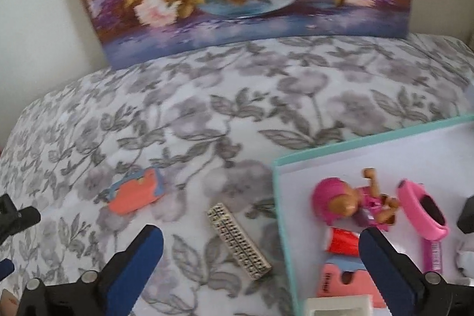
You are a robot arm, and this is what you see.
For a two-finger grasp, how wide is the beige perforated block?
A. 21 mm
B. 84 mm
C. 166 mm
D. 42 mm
A. 21 mm
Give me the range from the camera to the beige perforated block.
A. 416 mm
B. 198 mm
B. 198 mm
